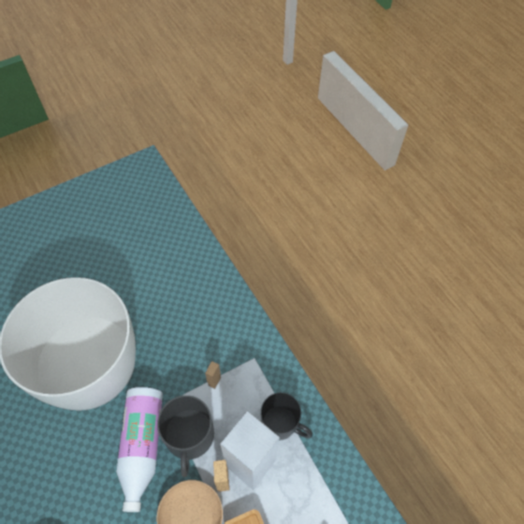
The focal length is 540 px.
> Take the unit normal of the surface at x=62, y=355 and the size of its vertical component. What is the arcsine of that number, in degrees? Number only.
90
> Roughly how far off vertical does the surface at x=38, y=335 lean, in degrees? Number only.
10
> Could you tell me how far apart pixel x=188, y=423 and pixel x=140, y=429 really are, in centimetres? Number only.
10.6
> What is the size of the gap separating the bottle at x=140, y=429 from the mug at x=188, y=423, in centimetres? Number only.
0.6
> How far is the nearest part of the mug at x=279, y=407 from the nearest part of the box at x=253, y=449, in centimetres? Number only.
2.2
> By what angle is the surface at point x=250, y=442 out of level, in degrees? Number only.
0
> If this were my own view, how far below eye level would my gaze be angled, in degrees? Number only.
59
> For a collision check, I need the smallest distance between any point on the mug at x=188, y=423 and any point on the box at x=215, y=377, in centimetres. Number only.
5.1
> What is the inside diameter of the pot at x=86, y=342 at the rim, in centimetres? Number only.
23.0
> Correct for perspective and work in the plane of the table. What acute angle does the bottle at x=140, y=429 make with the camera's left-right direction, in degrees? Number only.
90
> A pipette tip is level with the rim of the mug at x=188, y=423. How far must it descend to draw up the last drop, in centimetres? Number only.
8.7
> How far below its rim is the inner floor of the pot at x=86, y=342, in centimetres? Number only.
14.5
